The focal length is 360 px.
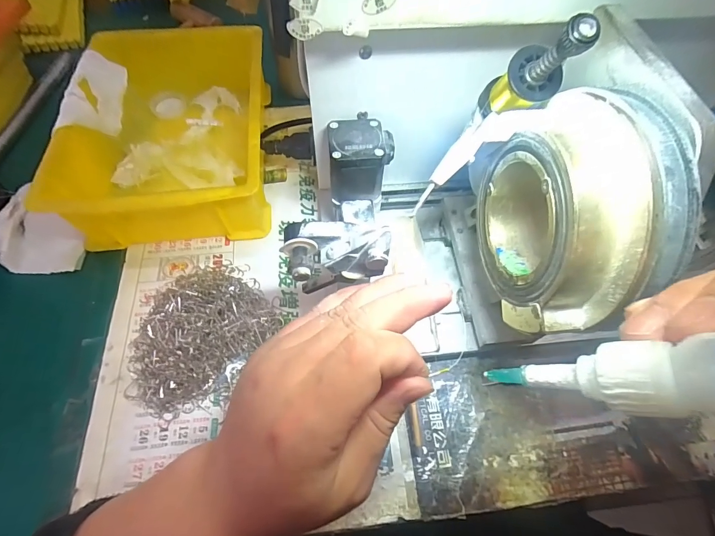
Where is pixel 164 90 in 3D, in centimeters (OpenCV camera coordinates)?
(-23.1, -21.3, 43.1)

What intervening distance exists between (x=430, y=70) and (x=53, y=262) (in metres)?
0.37

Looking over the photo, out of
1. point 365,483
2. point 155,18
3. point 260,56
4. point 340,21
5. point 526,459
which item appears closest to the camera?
point 365,483

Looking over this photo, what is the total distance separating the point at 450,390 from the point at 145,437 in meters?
0.24

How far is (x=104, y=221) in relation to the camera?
0.32 m

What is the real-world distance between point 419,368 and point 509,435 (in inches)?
6.40

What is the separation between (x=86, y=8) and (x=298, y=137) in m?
0.46

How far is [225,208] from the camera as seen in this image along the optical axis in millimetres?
314

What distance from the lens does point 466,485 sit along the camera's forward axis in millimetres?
259

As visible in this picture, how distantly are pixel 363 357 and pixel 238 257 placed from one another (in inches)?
9.29

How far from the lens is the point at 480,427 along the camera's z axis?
0.28m

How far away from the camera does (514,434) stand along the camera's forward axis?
10.78 inches

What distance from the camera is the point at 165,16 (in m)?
0.53

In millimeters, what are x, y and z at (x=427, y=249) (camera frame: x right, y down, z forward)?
(64, -17, 329)

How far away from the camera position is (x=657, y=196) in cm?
13.4

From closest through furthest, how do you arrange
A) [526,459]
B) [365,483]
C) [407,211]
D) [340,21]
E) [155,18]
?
[365,483] < [340,21] < [526,459] < [407,211] < [155,18]

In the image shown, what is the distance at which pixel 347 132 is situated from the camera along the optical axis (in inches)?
10.74

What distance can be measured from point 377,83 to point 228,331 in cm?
22.9

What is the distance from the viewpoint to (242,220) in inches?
13.17

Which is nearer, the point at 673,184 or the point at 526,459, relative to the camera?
the point at 673,184

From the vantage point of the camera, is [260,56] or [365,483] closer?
[365,483]

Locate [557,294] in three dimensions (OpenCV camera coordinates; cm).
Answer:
(9.1, 1.2, 16.4)

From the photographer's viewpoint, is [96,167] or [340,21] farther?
[96,167]
